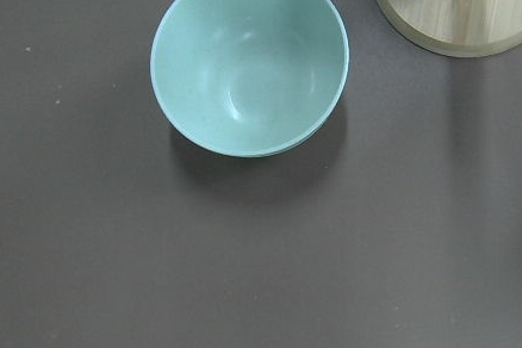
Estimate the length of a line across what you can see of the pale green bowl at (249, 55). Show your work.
Physical size ≈ 13.3 cm
Opposite edges: (150, 60), (348, 60)
Size in pixels = 348 - 150 = 198 px
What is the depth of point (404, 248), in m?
0.402
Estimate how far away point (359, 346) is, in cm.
39.4
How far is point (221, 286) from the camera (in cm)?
40.6
